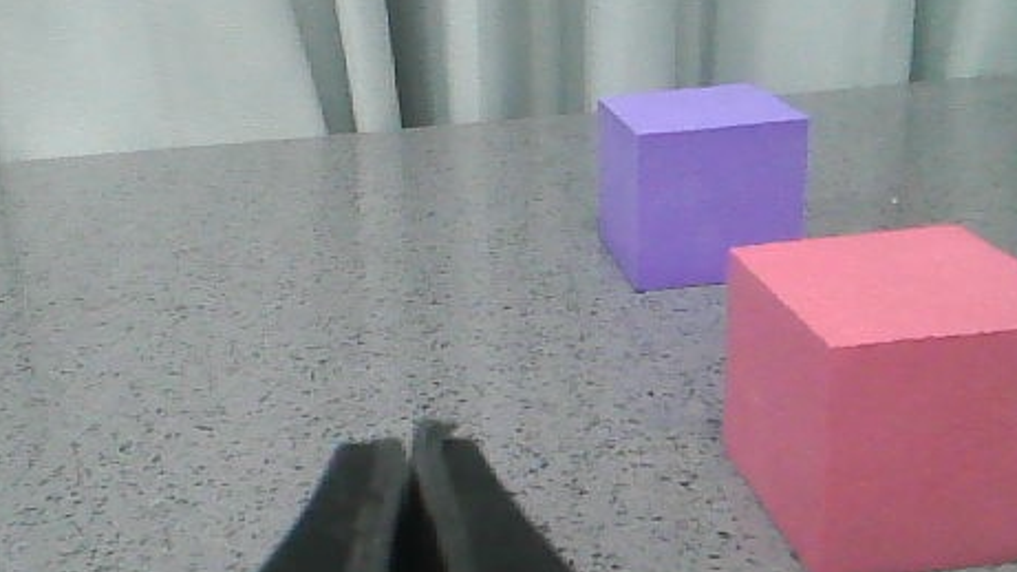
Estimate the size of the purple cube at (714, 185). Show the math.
Real span ~ 7.7 cm
Endpoints: (600, 188), (803, 184)
Apparent span = sqrt((803 - 600)**2 + (188 - 184)**2) = 203 px
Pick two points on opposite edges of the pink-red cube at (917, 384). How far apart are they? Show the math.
Real span ~ 8.1 cm
Endpoints: (901, 230), (936, 568)
Apparent span = sqrt((936 - 901)**2 + (568 - 230)**2) = 340 px
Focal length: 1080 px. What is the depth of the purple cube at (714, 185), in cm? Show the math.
Depth = focal length * real span / apparent span = 1080 * 7.7 / 203 = 41.0 cm
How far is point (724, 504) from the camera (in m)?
0.27
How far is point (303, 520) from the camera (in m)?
0.10
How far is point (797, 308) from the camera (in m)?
0.24
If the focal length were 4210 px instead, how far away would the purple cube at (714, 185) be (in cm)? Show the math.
Depth = focal length * real span / apparent span = 4210 * 7.7 / 203 = 159.7 cm
